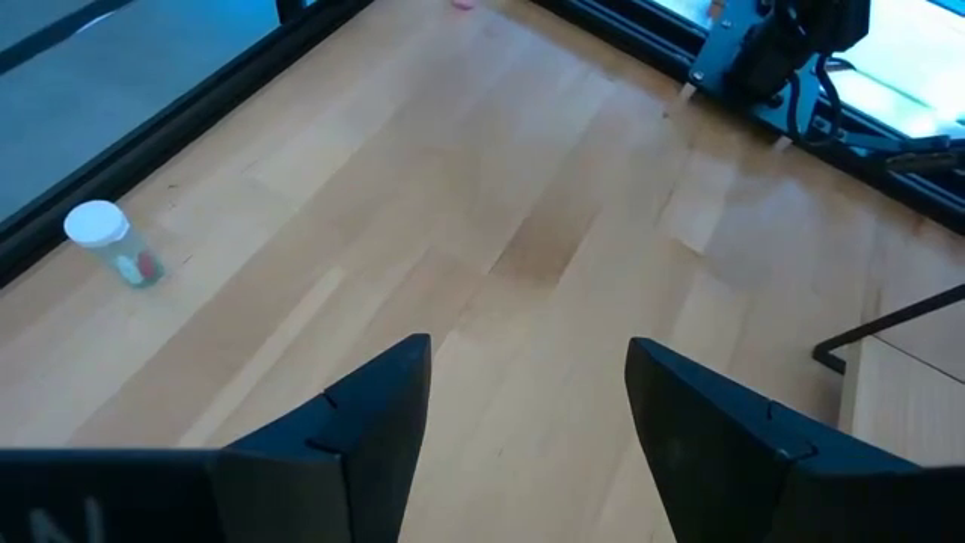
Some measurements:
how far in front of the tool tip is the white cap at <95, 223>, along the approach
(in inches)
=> Approximately 6.2 in.
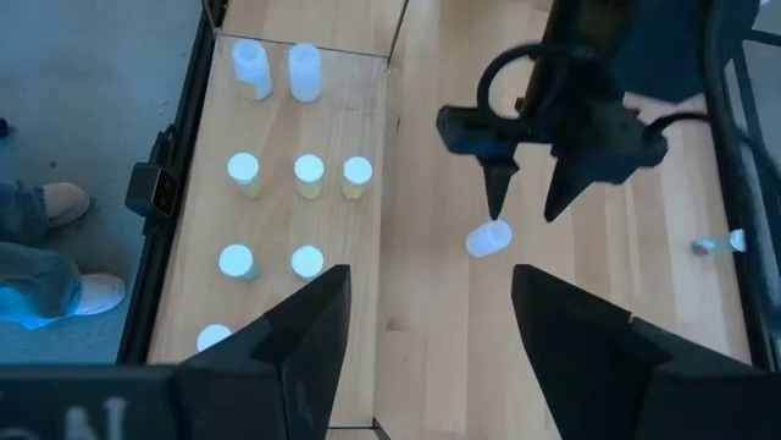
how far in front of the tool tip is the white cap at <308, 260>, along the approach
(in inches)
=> Approximately 8.1 in.
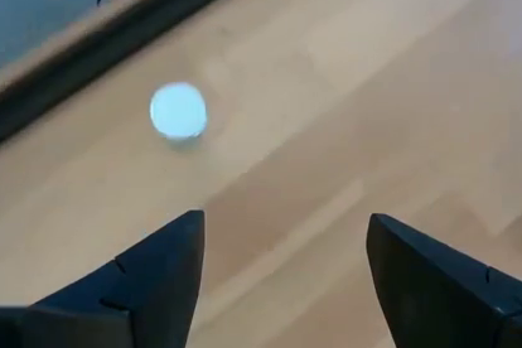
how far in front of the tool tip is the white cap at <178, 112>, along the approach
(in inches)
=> Approximately 3.8 in.
